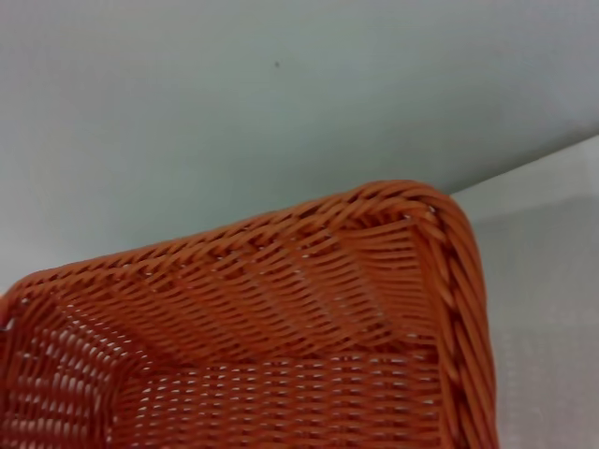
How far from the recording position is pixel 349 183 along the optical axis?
1.353ft

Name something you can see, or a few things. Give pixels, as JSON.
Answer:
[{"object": "basket", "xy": [282, 375]}]
